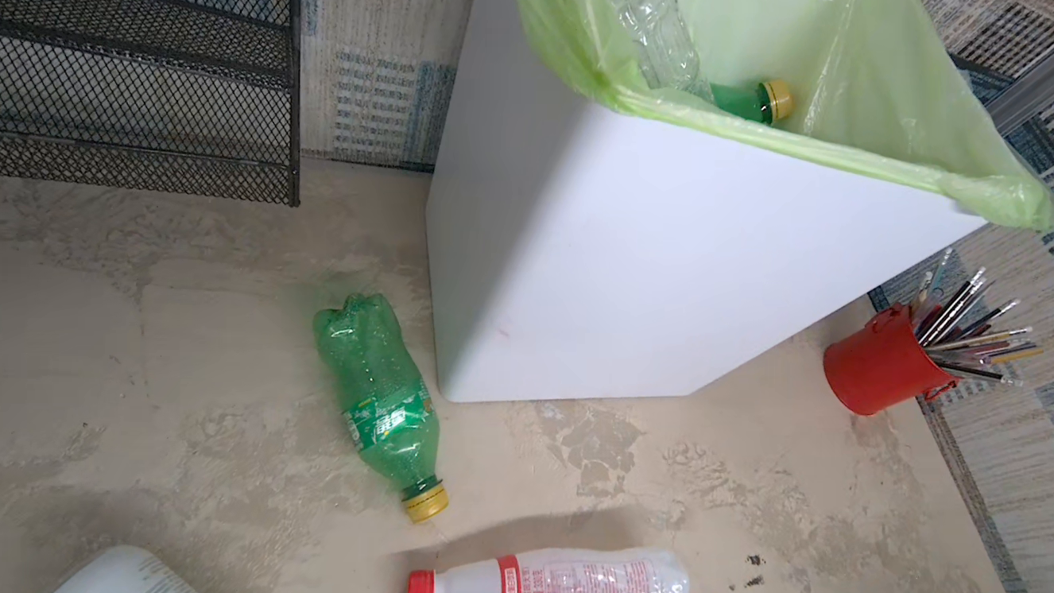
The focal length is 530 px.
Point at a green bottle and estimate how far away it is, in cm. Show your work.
Location: (382, 393)
Endpoints: (342, 305), (434, 515)
Size in pixels = √((434 - 342)² + (515 - 305)²) = 229 px
Physical size ≈ 15.6 cm
Distance from the camera = focal length · physical size / size in pixels = 530 · 15.6 / 229 = 36.1 cm
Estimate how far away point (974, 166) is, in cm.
32.0
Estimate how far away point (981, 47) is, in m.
0.584
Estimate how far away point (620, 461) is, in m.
0.493
